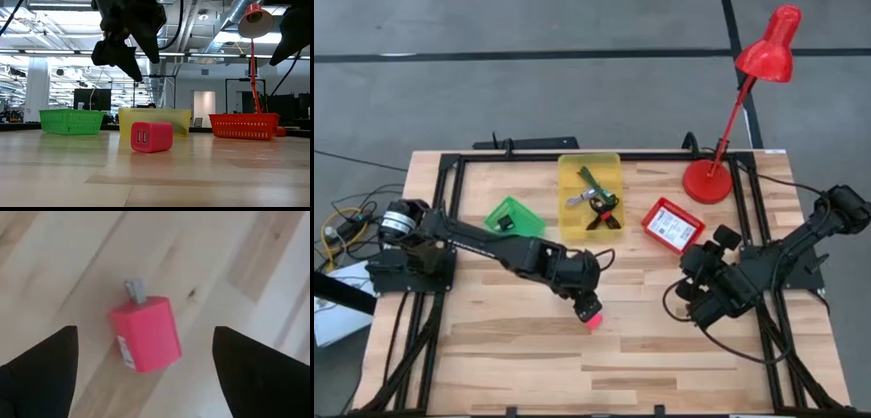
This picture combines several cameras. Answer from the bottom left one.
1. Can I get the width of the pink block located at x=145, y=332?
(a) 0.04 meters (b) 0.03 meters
(a) 0.04 meters
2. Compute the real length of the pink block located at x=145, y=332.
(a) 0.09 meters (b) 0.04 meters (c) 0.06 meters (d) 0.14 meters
(c) 0.06 meters
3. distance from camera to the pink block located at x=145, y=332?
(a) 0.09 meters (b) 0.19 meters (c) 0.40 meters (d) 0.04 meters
(b) 0.19 meters
